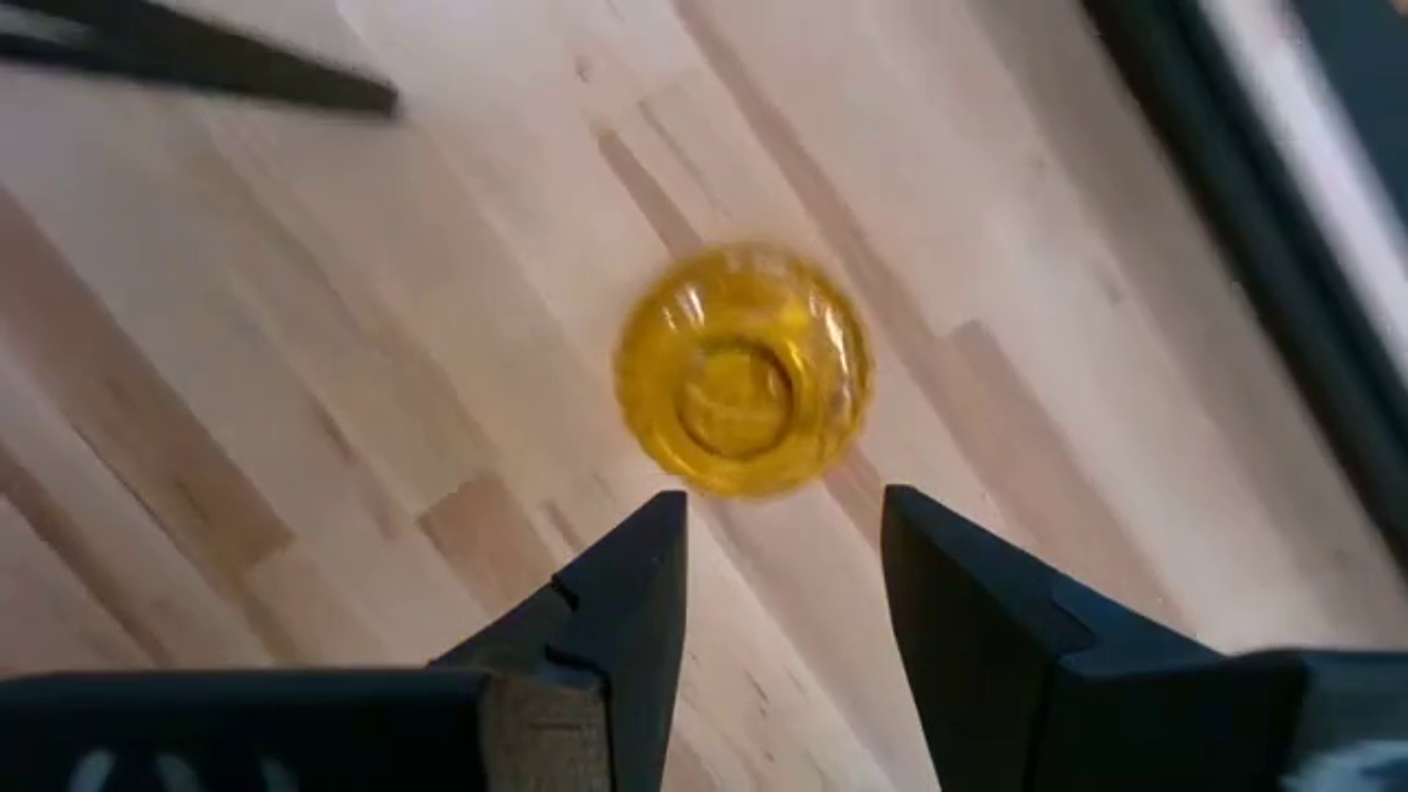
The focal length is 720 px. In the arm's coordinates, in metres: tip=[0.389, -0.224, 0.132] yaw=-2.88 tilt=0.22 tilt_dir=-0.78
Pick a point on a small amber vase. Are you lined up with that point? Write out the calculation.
Small amber vase: at (742, 394)
Going straight down, the gripper lands at: (792, 452)
Gap right in the picture ≈ -0.011 m
Gap up in the picture ≈ 0.012 m
Picture right, in the arm's axes = (cos(yaw), sin(yaw)) = (cos(-2.88), sin(-2.88)) = (-0.966, -0.259)
Picture up, in the arm's axes = (-sin(yaw), cos(yaw)) = (0.259, -0.966)
Move = gap right × picture right + gap up × picture up = -0.011 × (-0.966, -0.259) + 0.012 × (0.259, -0.966) = (0.014, -0.009) m
New position = tip + move = (0.389, -0.224) + (0.014, -0.009) = (0.403, -0.233) m
Distance to move = √(0.014² + (-0.009)²) = 0.017 m
Lined up (within 0.02 m)? 0.017 < 0.02, so yes
